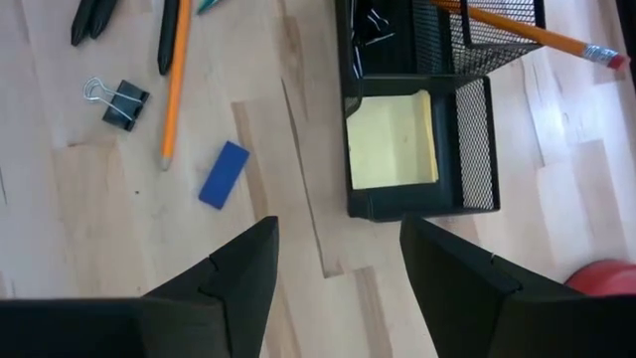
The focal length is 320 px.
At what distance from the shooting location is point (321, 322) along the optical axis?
0.26 m

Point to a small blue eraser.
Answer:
(223, 173)

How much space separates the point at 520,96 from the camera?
12.04 inches

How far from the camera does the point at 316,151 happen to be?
26.8 centimetres

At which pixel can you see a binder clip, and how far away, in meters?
(117, 101), 0.234 meters

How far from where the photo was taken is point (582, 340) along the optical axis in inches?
1.70

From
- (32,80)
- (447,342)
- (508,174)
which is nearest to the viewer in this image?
(447,342)

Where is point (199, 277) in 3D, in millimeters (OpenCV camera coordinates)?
(-23, 20, 64)

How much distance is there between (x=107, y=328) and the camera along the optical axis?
3.6cm

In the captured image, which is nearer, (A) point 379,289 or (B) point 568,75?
(A) point 379,289

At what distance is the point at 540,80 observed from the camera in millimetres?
310

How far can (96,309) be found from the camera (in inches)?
1.37

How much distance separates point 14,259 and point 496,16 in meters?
0.36

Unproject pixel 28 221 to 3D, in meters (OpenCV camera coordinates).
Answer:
(-0.205, 0.030, 0.228)

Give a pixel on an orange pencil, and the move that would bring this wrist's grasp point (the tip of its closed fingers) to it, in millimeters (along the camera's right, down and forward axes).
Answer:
(526, 32), offset (117, -108, 86)

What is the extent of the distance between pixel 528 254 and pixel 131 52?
0.38m

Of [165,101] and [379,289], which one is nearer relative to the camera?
[165,101]

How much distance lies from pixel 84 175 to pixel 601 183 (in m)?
0.46

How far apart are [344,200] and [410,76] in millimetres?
109

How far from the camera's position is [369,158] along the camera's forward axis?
0.27m
